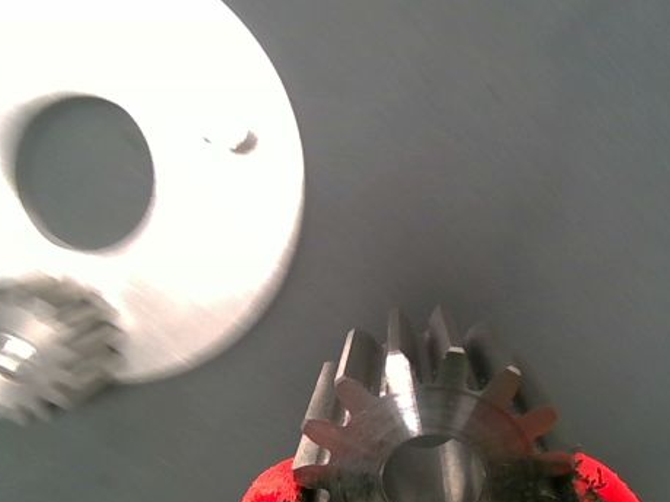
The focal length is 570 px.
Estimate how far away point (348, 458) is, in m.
0.083
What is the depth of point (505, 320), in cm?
18.8
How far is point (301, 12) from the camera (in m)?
0.165
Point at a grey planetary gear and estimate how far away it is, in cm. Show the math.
Pixel: (32, 343)
Edges: (20, 280), (43, 418)
Size in pixels = √((43 − 20)² + (418 − 280)²) = 140 px
Actual size ≈ 4.1 cm
Depth = focal length × actual size ÷ size in pixels = 570 × 4.1 ÷ 140 = 16.7 cm
